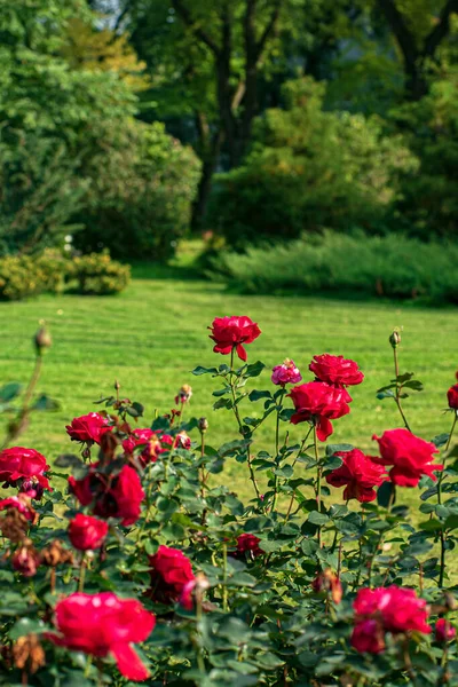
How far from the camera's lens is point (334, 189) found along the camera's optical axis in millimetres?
18297

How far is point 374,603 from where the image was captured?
5.07 feet

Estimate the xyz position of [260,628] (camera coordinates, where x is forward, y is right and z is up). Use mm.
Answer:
(2045, 69, -626)

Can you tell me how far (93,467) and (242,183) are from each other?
1749 cm

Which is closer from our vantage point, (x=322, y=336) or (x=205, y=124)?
(x=322, y=336)

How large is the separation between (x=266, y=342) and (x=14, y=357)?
275 centimetres

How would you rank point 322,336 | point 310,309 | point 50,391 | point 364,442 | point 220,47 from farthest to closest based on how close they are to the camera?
1. point 220,47
2. point 310,309
3. point 322,336
4. point 50,391
5. point 364,442

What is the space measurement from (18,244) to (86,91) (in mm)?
5961

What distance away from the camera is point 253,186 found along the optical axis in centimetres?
1891

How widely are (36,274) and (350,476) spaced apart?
40.5 feet

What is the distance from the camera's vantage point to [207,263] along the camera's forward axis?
759 inches

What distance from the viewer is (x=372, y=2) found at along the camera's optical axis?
90.0ft

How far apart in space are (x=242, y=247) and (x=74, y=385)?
1095 cm

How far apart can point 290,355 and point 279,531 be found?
7087 millimetres

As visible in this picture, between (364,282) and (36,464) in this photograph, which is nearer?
(36,464)

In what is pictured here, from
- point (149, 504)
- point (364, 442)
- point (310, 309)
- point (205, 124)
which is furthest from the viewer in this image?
point (205, 124)

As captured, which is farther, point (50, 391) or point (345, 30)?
point (345, 30)

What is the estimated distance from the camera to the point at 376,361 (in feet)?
30.4

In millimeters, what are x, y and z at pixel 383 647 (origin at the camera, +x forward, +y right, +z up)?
(1510, 250, -494)

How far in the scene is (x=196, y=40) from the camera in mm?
28484

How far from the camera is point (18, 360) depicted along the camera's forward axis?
29.9 feet

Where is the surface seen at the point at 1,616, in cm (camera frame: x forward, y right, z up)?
(216, -53, -63)

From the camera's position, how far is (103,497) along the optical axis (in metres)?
1.73
